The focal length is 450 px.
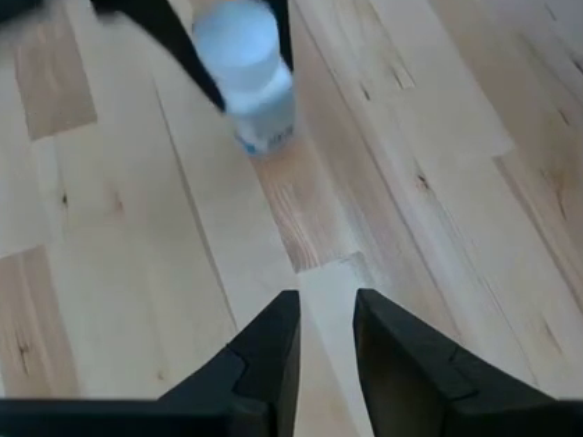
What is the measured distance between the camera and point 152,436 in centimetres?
3.4

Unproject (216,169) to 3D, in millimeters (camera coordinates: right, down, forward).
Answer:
(-49, -32, 298)

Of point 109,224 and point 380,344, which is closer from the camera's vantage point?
point 380,344

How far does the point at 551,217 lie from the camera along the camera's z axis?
0.965 ft

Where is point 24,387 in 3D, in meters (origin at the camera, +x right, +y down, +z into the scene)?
(-0.150, 0.095, 0.248)

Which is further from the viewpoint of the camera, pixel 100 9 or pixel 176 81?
pixel 176 81

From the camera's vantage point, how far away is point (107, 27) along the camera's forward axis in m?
0.336

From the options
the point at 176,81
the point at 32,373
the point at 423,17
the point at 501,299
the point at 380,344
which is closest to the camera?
the point at 380,344

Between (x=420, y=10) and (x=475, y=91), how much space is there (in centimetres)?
7.9

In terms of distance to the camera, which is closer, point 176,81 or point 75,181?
point 75,181

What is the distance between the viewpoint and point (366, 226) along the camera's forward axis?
0.288 metres

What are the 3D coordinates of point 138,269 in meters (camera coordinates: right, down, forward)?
(-0.093, 0.031, 0.273)

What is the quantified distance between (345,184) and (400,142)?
50 millimetres

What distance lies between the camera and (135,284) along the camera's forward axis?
0.270 m

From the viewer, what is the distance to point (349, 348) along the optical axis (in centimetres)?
26.1

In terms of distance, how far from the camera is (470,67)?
13.16 inches

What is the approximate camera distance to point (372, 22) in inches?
13.61

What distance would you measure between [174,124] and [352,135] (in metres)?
0.121

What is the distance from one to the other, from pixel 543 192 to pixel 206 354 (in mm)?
239

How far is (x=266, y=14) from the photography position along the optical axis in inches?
8.36

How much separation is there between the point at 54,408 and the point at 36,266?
274mm

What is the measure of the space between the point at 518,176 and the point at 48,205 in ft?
1.009

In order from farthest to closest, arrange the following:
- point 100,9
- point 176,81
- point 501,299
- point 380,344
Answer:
point 176,81
point 501,299
point 100,9
point 380,344
